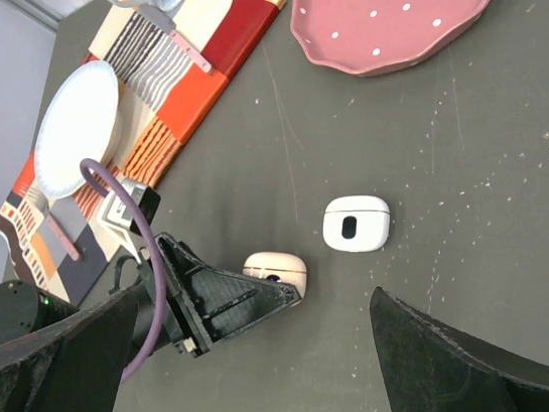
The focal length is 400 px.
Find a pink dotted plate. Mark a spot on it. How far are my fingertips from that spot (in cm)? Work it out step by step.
Where the fingertips would meet: at (252, 298), depth ≈ 14.9 cm
Pink dotted plate: at (362, 37), depth ≈ 35.7 cm
Ahead = object depth - fingertip depth = 35.7 - 14.9 = 20.8 cm
Right of the fingertips ≈ 9.4 cm
Down from the fingertips ≈ -20.9 cm
Total distance = √(ahead² + right² + down²) = √(20.8² + 9.4² + (-20.9)²) = 30.9 cm
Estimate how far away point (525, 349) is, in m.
0.251
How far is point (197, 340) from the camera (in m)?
0.296
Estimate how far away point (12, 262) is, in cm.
66.4
